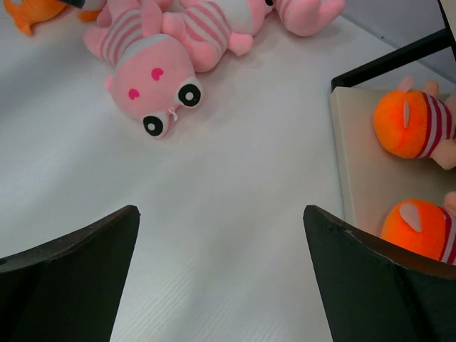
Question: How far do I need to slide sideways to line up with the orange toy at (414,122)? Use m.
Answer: About 0.213 m to the right, I think.

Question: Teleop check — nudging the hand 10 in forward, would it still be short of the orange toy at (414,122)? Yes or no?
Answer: no

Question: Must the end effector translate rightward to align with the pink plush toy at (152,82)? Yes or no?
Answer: no

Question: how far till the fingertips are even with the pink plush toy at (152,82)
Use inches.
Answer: Approx. 8.7 in.

